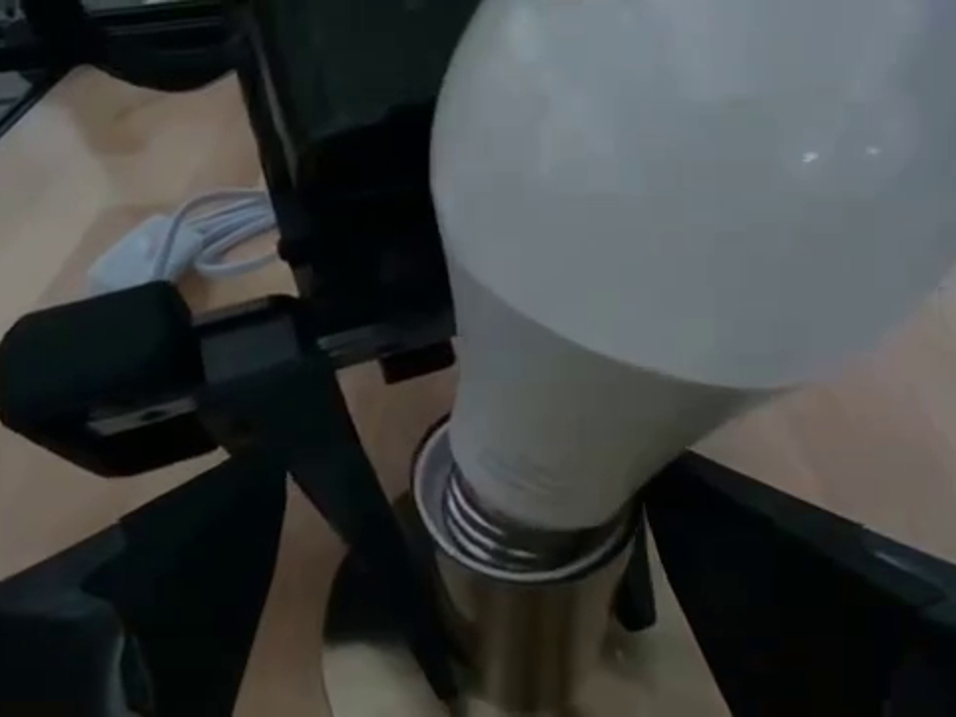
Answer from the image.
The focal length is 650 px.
<question>Tell me the sideways offset of the bulb seen at (717, 160) relative to the end effector.</question>
<answer>1.4 centimeters right</answer>
